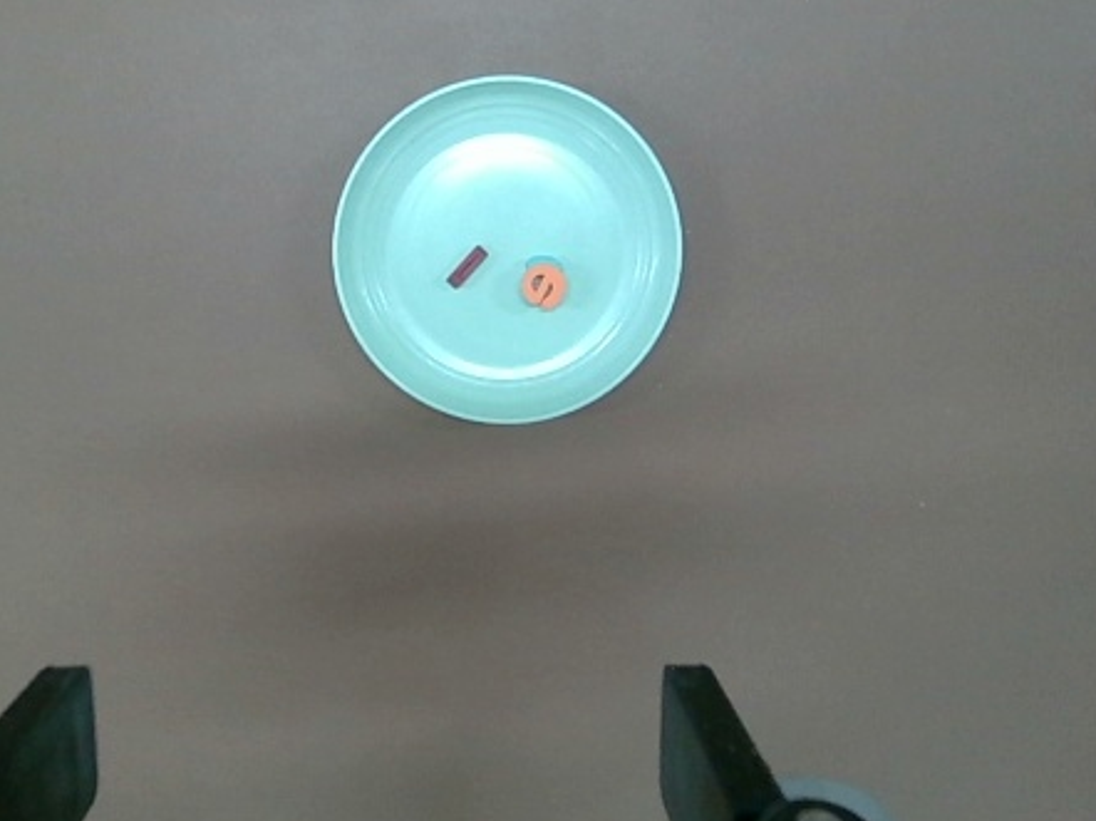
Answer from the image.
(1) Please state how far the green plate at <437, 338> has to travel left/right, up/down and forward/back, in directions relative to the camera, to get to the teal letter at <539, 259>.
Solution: right by 5.9 cm, up by 4.6 cm, back by 0.7 cm
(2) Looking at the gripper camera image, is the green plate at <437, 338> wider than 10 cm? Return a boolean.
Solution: true
